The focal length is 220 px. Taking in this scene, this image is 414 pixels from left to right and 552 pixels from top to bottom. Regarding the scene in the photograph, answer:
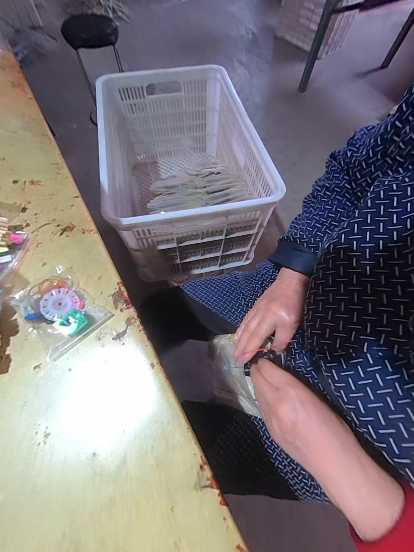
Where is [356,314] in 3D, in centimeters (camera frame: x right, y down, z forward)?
(13.0, 3.3, 18.9)

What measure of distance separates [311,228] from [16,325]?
1.399ft

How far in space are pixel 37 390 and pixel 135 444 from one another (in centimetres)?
12.6

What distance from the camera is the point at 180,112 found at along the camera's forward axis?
82.0 cm

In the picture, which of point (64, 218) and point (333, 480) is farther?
point (64, 218)

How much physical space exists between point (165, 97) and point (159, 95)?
0.019 meters

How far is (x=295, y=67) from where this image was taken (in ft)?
6.432

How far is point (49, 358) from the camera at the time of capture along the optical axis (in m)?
0.255

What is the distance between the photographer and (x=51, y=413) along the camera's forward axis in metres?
0.235

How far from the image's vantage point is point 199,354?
0.904 m

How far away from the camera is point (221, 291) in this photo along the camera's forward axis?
1.578ft

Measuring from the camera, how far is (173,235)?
21.16 inches

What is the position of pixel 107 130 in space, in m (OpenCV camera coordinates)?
(-0.287, -0.419, 0.622)

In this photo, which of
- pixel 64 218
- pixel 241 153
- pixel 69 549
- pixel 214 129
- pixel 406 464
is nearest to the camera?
pixel 406 464

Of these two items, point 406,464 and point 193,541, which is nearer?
point 406,464

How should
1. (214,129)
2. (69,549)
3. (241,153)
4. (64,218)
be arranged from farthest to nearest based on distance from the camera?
1. (214,129)
2. (241,153)
3. (64,218)
4. (69,549)

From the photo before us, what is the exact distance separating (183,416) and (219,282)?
30.0 cm

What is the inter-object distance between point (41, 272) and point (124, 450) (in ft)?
0.805

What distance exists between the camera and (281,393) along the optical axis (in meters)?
0.251

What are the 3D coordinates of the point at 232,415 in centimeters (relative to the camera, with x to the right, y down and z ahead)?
(4.8, 26.2, 40.8)

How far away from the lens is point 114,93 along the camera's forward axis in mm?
714

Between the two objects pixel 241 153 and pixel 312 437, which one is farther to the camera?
pixel 241 153

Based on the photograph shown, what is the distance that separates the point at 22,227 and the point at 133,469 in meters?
0.355
